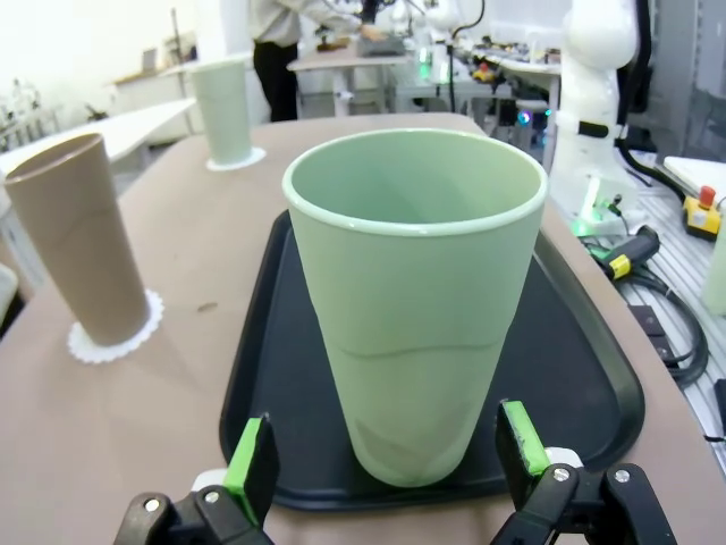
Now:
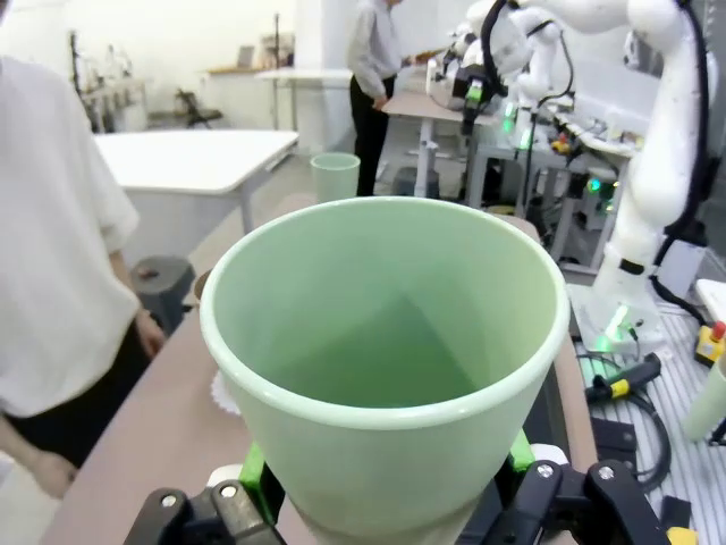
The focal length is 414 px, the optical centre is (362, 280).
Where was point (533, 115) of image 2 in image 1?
[449, 47]
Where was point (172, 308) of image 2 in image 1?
hidden
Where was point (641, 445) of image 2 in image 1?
[666, 327]
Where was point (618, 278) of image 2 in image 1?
[581, 147]
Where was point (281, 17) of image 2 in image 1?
[178, 11]
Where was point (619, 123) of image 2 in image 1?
[541, 40]
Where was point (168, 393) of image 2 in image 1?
[23, 360]
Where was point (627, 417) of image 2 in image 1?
[638, 300]
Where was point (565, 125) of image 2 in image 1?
[484, 58]
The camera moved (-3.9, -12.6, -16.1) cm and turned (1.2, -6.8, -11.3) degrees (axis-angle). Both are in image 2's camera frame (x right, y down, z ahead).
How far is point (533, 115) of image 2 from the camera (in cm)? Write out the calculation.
Same point in image 1: (449, 47)
Lens distortion: too large to triangulate
Depth by eye: about 185.0 cm
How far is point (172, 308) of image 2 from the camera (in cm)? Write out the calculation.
Same point in image 1: hidden, so can't triangulate
Depth by eye: about 141.0 cm
